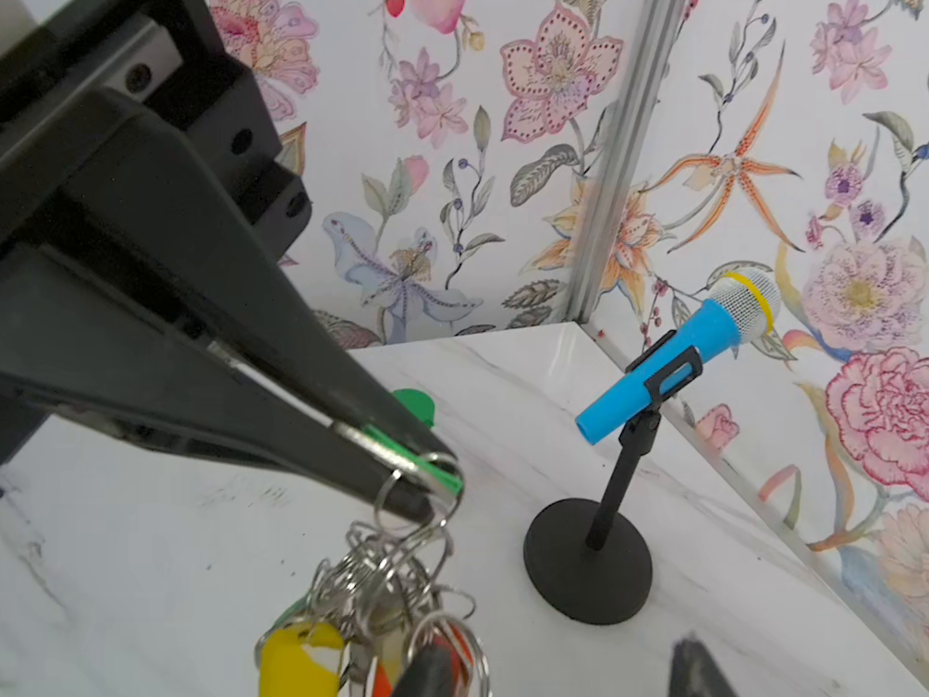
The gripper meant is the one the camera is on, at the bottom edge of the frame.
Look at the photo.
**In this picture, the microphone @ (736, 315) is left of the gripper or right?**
Right.

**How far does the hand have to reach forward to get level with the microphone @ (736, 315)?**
33.8 cm.

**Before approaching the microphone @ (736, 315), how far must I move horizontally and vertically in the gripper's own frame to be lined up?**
13.4 cm to the right; 11.2 cm down.

